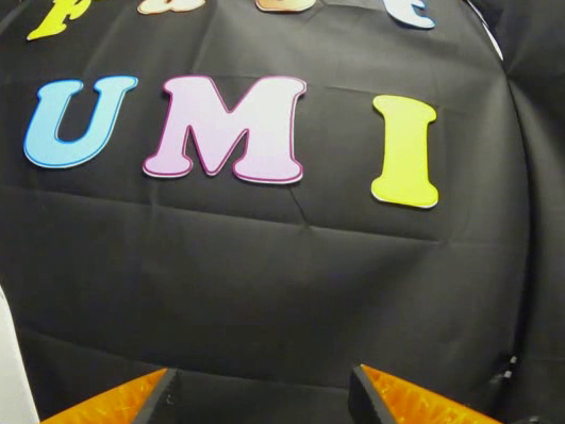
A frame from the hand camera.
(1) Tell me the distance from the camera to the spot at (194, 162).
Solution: about 744mm
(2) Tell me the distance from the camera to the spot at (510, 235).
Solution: about 712mm
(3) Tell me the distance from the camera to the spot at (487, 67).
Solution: about 887mm
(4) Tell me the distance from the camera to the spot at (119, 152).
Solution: about 756mm
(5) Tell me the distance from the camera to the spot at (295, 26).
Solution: about 895mm
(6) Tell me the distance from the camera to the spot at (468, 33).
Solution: about 942mm
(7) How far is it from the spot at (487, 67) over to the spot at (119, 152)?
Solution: about 1117mm
